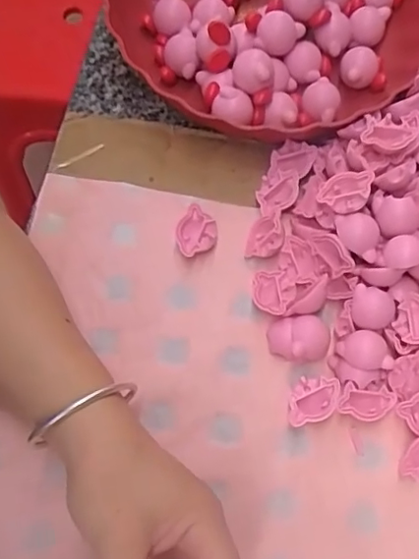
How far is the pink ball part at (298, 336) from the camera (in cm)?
35.8
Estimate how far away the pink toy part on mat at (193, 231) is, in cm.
37.7
